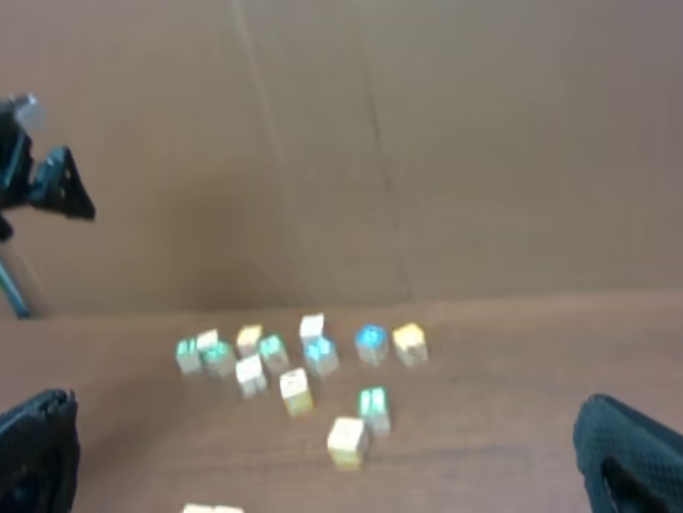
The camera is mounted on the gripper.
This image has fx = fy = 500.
the yellow cube at (348, 441) real width (cm): 4.0
the yellow cube at (348, 441) depth from viewpoint (cm): 48.6
